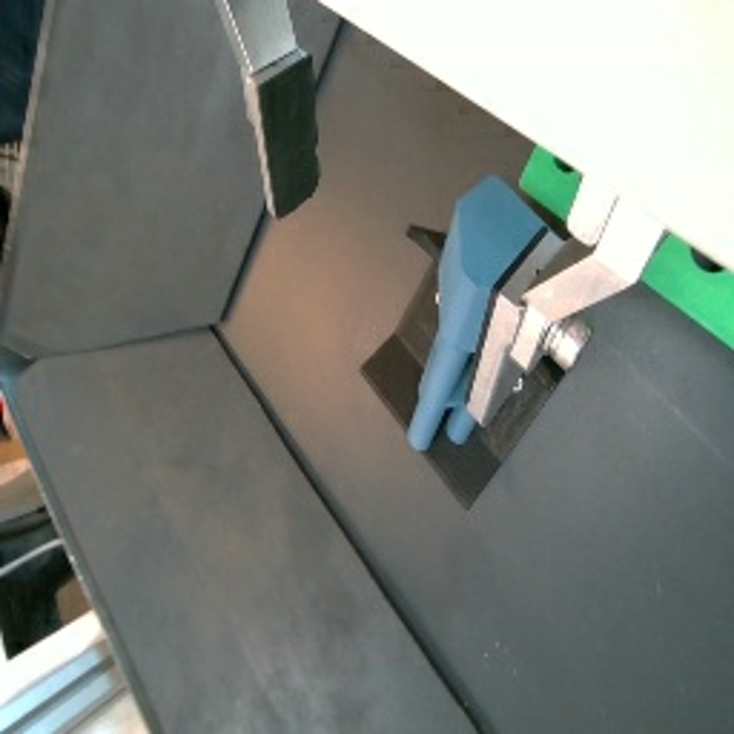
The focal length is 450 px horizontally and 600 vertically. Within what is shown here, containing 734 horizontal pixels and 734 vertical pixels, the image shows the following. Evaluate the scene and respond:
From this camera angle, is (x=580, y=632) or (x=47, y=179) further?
(x=47, y=179)

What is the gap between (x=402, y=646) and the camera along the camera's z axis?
1.299ft

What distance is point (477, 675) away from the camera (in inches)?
14.96

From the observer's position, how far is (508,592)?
359 mm

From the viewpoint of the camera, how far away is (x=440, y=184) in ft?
1.178

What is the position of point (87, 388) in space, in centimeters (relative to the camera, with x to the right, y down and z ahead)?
(-29.5, 1.7, 48.4)

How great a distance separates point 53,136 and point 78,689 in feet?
1.269

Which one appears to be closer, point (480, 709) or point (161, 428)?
point (480, 709)

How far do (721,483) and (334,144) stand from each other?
0.350 meters

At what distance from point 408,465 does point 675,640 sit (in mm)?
209

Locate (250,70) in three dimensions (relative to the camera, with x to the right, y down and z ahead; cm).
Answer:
(-3.2, -6.7, 13.4)

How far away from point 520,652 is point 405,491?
0.133 m

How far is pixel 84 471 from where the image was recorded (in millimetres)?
452

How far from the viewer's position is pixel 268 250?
18.11 inches

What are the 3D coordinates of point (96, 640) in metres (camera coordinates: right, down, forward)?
(-0.262, 0.205, 0.442)

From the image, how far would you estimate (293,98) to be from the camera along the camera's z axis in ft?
0.465

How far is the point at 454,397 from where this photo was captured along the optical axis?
299 millimetres

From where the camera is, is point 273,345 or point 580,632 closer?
point 580,632

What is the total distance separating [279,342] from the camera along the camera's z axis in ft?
1.518

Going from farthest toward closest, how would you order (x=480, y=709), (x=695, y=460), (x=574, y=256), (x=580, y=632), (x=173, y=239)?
(x=173, y=239) > (x=480, y=709) > (x=580, y=632) > (x=695, y=460) > (x=574, y=256)

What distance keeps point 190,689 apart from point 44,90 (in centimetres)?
41.5

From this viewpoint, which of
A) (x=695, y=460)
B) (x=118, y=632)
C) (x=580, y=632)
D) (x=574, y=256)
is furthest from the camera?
(x=118, y=632)

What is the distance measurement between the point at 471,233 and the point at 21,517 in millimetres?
1321
